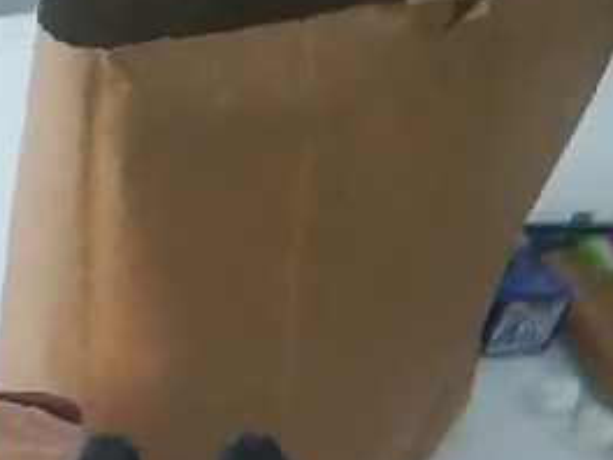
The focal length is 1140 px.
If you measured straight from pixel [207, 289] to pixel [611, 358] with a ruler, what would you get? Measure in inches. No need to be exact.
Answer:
Approximately 12 inches.
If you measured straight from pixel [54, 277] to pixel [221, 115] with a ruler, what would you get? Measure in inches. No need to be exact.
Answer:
Approximately 4 inches.
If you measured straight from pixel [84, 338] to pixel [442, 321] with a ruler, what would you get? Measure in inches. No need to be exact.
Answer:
Approximately 5 inches.
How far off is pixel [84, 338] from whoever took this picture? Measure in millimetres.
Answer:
Its depth is about 380 millimetres.
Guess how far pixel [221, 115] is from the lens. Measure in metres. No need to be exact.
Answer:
Roughly 0.33 metres from the viewpoint.
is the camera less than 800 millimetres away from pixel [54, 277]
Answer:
yes
